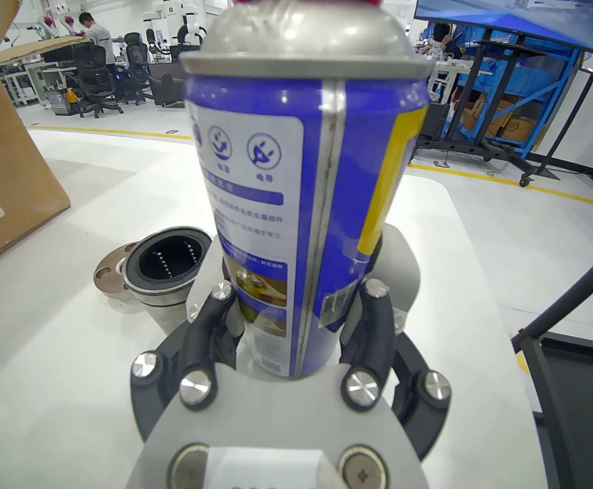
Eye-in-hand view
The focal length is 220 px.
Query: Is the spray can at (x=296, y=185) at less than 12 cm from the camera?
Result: yes
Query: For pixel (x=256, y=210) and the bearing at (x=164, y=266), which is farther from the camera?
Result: bearing at (x=164, y=266)
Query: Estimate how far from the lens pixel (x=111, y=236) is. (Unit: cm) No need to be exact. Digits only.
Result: 24
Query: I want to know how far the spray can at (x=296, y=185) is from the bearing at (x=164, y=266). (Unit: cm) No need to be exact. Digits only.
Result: 13
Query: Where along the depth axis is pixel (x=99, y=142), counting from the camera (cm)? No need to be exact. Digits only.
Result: 45
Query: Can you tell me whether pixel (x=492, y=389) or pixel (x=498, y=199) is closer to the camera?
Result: pixel (x=492, y=389)
